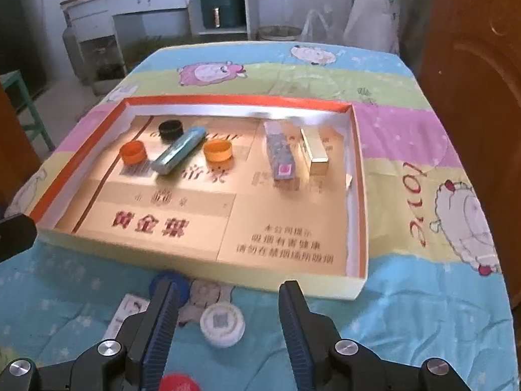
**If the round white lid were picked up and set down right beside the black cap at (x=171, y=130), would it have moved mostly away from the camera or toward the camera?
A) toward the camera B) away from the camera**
B

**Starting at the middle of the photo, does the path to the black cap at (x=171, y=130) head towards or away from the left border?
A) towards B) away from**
A

